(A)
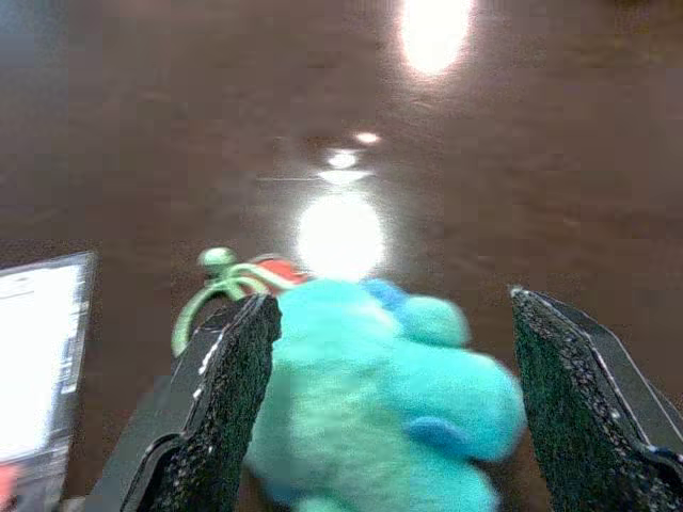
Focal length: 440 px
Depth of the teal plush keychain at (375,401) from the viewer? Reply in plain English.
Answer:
The range from the camera to the teal plush keychain at (375,401) is 12cm.
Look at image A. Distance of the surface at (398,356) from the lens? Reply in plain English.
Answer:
The distance from the camera to the surface at (398,356) is 13cm.
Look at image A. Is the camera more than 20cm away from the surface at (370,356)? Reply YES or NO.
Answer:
NO.
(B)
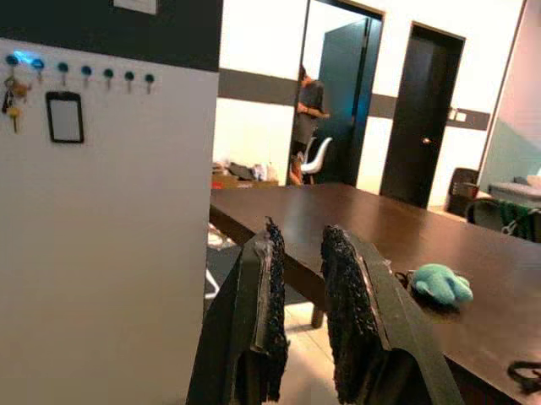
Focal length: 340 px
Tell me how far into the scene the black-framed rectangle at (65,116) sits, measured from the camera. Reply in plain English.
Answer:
Looking through the camera, the black-framed rectangle at (65,116) is about 62cm away.
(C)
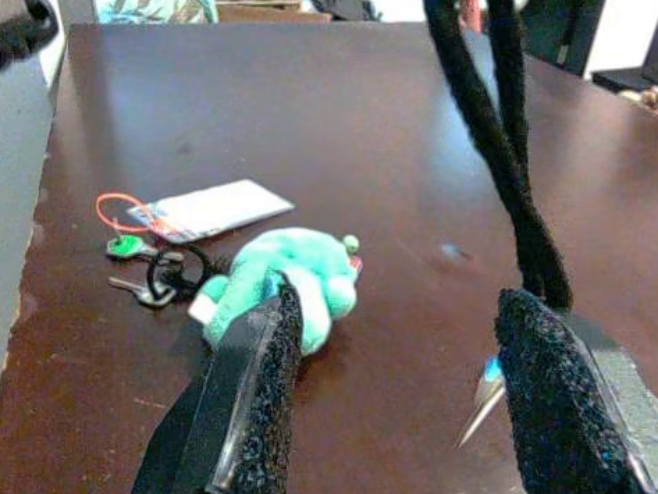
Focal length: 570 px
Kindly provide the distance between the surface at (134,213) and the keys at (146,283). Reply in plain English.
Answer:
Going straight from the surface at (134,213) to the keys at (146,283) covers 8cm.
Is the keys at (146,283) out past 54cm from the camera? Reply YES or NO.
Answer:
NO.
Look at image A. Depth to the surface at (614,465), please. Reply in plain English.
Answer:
The surface at (614,465) appears at a camera distance of 6cm.
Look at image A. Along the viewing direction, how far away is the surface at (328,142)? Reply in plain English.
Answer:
The surface at (328,142) sits 23cm from the camera.
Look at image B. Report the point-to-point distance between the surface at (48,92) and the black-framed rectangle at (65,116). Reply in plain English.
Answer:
A straight line from the surface at (48,92) to the black-framed rectangle at (65,116) would be 5cm long.
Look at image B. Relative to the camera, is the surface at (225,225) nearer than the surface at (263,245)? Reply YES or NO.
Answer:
NO.
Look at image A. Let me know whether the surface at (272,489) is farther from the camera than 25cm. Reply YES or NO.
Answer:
NO.
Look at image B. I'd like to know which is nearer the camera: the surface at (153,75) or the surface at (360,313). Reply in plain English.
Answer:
Of the surface at (360,313) and the surface at (153,75), the one nearer the lens is the surface at (360,313).
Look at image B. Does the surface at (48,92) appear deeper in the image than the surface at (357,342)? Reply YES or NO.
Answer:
YES.
